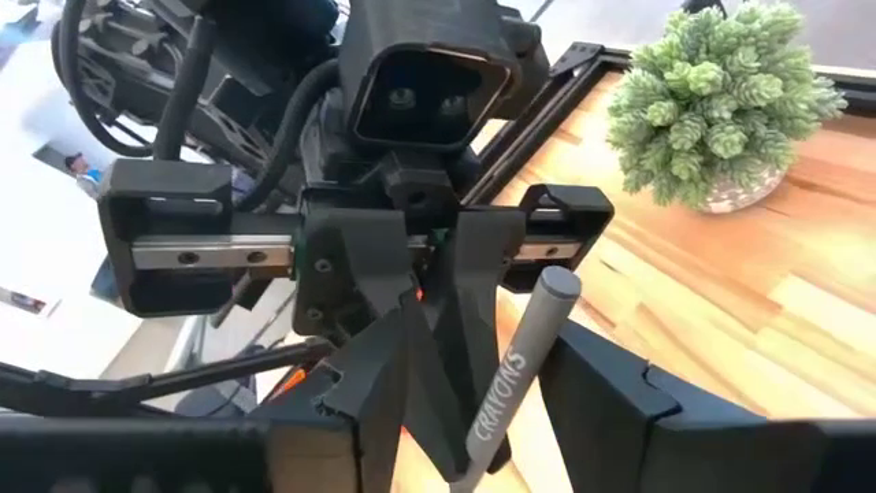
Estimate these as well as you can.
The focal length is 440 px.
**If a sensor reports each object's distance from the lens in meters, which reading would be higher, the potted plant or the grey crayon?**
the potted plant

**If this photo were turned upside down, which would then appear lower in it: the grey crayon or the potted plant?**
the potted plant

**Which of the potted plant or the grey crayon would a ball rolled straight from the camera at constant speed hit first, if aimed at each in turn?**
the grey crayon

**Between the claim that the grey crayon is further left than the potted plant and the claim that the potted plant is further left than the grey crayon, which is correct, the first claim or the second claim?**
the first claim

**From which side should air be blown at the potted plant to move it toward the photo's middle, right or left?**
right

